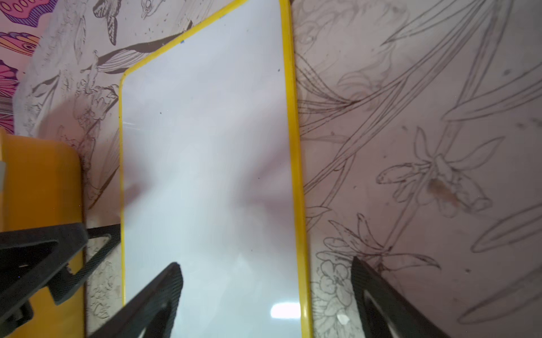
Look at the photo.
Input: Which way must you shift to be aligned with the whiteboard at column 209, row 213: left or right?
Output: My answer: left.
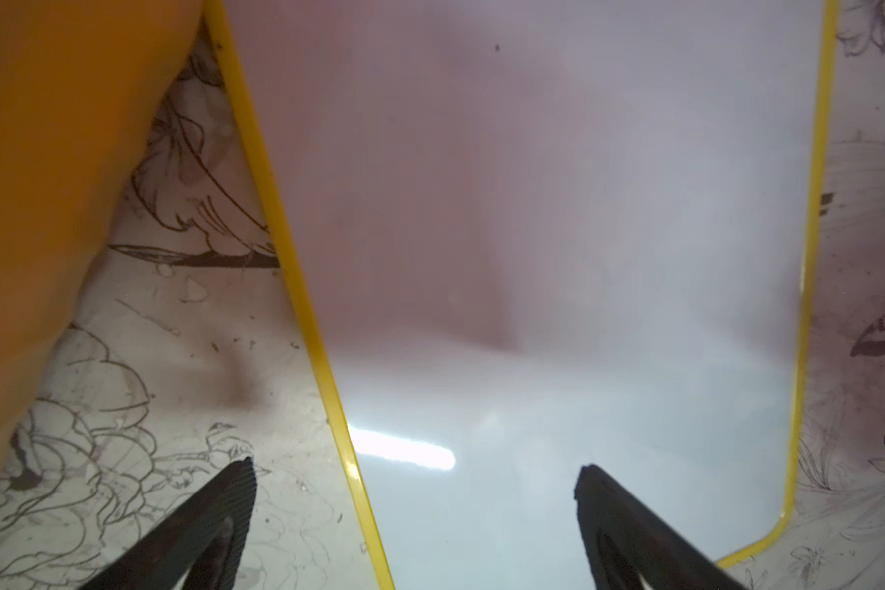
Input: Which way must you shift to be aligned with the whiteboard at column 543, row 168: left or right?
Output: My answer: right.
